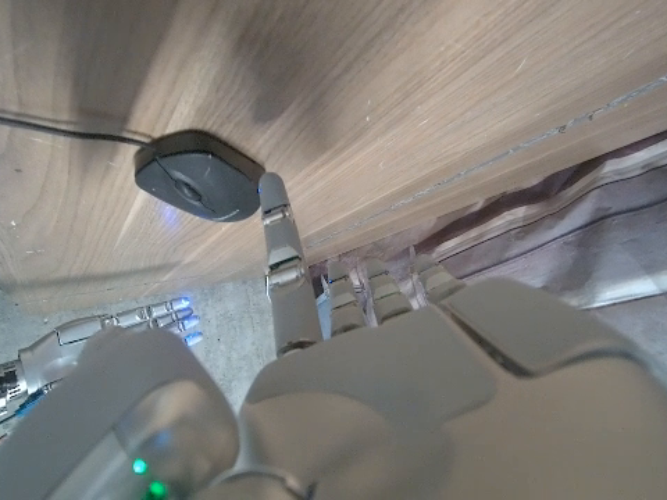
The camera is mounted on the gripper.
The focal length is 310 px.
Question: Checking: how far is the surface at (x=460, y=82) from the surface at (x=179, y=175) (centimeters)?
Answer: approx. 17.7 cm

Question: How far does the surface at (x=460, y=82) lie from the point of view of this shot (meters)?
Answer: approx. 0.198 m

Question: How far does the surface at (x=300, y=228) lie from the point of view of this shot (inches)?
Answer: approx. 19.1 in

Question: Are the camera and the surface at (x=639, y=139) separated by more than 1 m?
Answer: no

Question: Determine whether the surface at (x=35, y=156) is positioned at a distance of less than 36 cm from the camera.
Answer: yes

